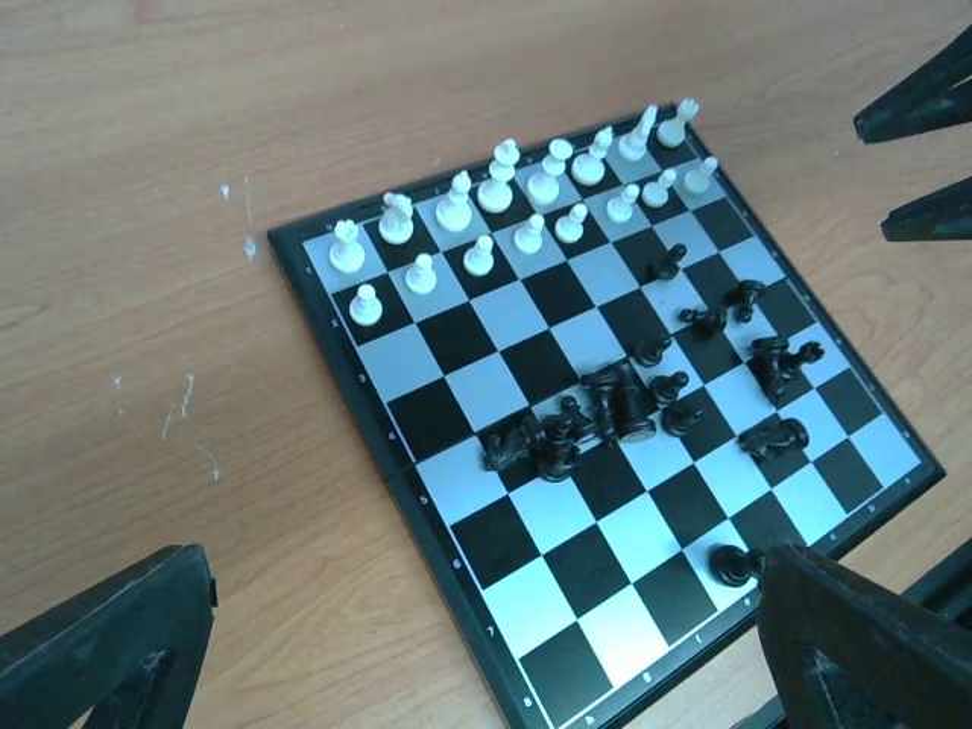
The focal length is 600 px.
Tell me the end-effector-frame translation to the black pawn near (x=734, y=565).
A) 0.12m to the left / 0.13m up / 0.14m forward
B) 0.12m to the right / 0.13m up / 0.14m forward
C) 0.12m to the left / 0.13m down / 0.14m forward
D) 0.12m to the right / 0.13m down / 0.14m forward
D)

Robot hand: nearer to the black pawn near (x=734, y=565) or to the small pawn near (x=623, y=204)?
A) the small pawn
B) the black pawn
B)

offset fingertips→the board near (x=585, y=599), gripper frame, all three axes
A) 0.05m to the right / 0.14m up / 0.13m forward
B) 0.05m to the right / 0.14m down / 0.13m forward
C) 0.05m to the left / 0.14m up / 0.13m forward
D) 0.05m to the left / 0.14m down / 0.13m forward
B)

